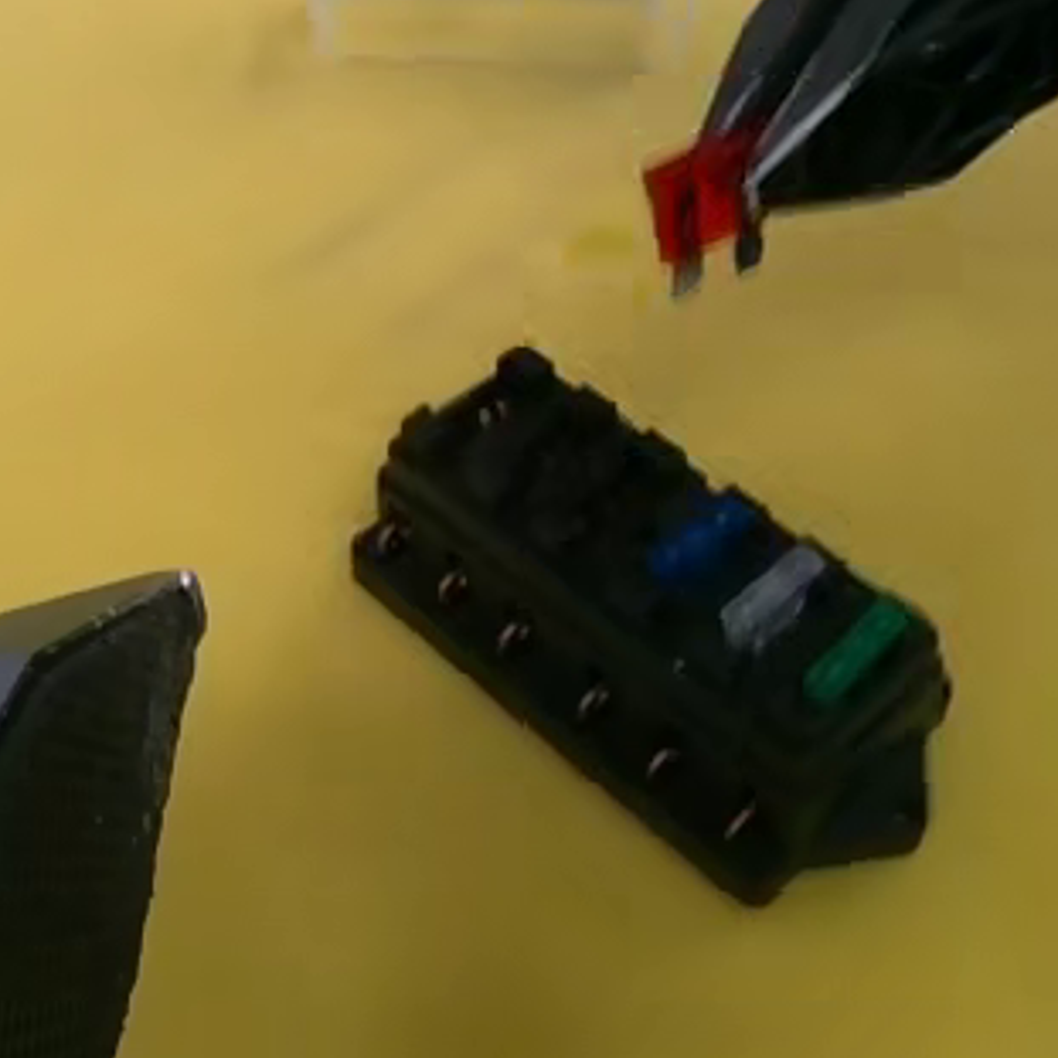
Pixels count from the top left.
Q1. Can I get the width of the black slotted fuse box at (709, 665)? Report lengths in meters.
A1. 0.047 meters

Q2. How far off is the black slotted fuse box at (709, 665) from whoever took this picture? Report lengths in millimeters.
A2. 180 millimeters

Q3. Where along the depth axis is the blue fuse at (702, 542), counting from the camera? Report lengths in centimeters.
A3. 19.1 centimeters

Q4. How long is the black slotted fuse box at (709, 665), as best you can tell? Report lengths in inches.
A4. 3.9 inches

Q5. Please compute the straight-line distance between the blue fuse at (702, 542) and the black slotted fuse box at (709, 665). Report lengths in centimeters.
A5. 1.9 centimeters

